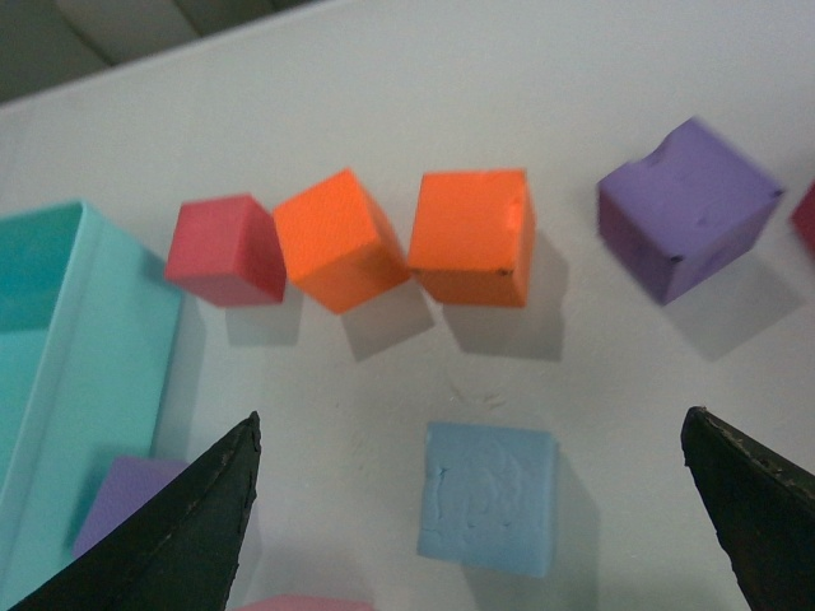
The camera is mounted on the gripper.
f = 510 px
### To stack the paler blue block located at [488, 503] on top of the orange block located at [344, 257], which way across the picture must the paler blue block located at [488, 503] be moved, right or left?
Left.

### Tap the paler blue block located at [488, 503] on its right side, camera view. Does the paler blue block located at [488, 503] end up closer or farther, relative to the orange block located at [344, 257]?
Closer.

